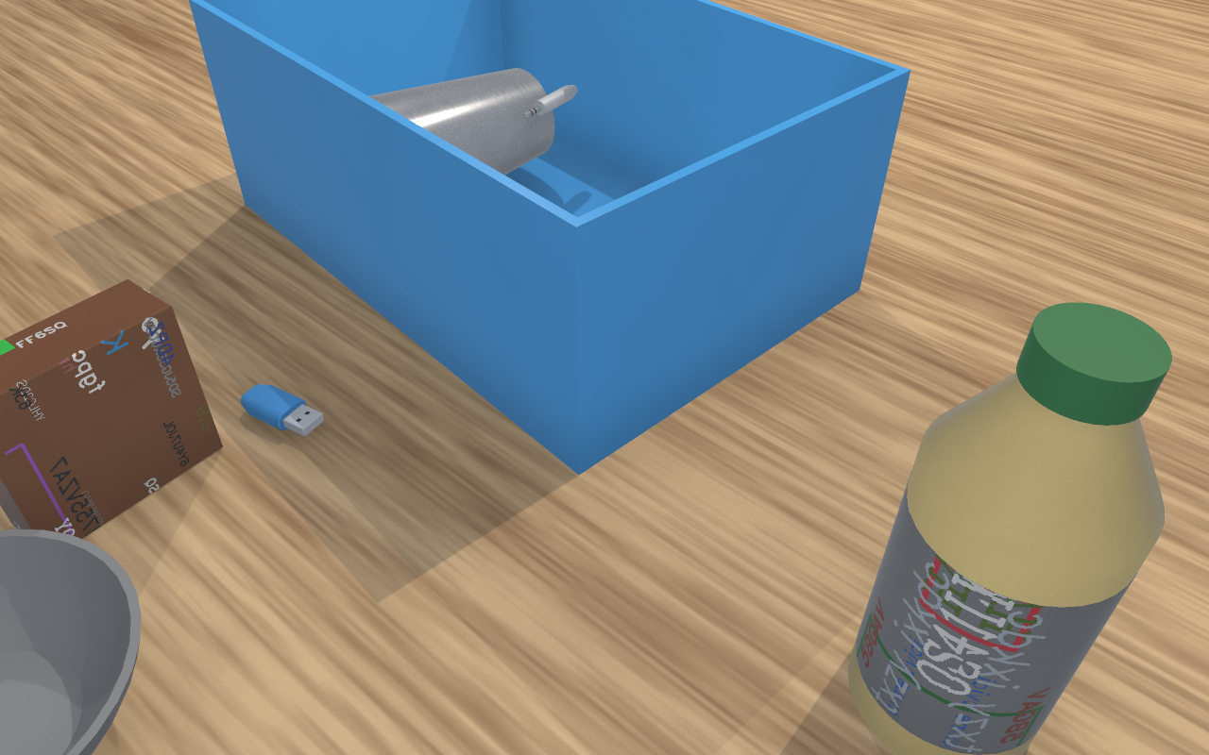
Operator: From the camera, how far is the surface at (x=705, y=725) (cm)? Leave out the unit.
Robot: 30.1
Operator: From the camera, how far is the bottle at (x=1013, y=541) (cm)? Leave out the unit.
Robot: 22.3
Operator: From the camera, how far is the plug at (x=280, y=409) (cm)? Leave out the unit.
Robot: 40.0
Operator: From the camera, how far is the surface at (x=773, y=385) (cm)? Leave out the unit.
Robot: 43.0
Operator: From the camera, how far is the box at (x=97, y=411) (cm)? Leave out the unit.
Robot: 33.9
Operator: From the camera, how far is the surface at (x=474, y=63) (cm)? Leave out the unit.
Robot: 61.0
Operator: At what distance from the camera does the surface at (x=790, y=17) appear (cm)? Leave out the unit.
Robot: 80.2
